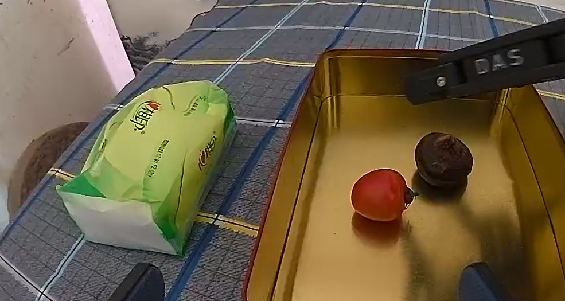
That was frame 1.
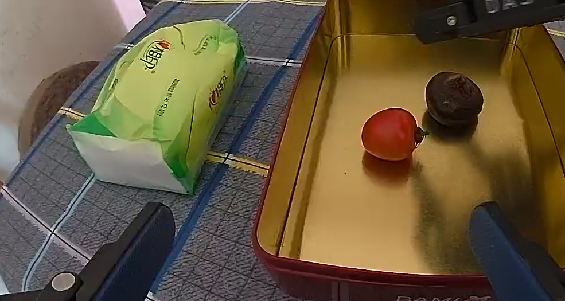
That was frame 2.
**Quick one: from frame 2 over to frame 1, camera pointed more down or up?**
Up

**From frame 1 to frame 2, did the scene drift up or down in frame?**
Up

